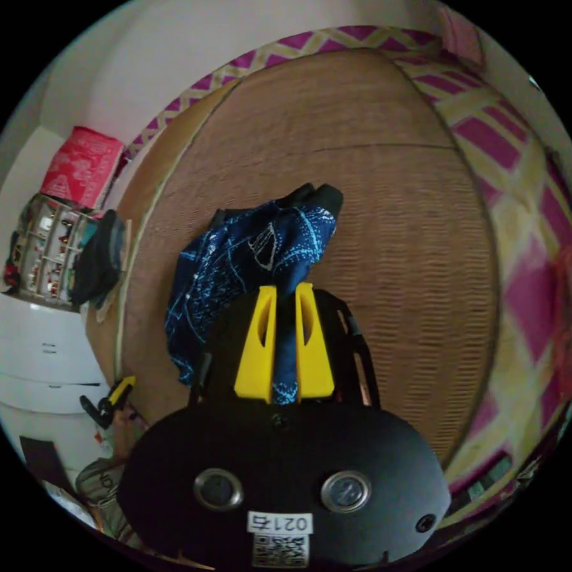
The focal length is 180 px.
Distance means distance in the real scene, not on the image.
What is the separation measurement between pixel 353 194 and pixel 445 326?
24.8cm

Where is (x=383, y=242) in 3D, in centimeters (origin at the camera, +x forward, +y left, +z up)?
(23.6, -14.2, 6.3)

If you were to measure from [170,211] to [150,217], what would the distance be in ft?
0.585

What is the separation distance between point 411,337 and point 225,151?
0.664m

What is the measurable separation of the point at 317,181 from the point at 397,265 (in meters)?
0.209

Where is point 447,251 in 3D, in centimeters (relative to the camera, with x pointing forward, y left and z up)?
(19.4, -23.5, 5.0)

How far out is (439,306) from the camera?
0.188 m

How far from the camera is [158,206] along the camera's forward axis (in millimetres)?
565

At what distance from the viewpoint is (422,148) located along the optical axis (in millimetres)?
229

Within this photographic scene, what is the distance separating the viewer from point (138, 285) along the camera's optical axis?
1.637 feet

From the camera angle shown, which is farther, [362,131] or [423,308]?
[362,131]

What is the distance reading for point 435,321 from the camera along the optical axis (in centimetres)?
18.7

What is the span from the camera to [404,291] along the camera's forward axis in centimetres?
21.2

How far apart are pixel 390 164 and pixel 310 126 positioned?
245 mm

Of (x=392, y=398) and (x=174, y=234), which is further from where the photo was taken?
(x=174, y=234)

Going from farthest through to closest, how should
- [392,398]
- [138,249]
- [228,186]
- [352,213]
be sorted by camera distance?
[138,249] > [228,186] > [352,213] > [392,398]

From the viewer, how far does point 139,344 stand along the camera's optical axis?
435mm

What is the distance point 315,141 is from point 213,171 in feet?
1.020

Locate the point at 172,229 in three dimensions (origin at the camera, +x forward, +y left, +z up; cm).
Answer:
(46.6, 34.4, 16.9)

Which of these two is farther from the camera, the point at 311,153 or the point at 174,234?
the point at 174,234

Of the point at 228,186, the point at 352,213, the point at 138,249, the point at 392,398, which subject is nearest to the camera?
the point at 392,398

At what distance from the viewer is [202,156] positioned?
51.7 centimetres

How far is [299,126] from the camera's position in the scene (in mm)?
364
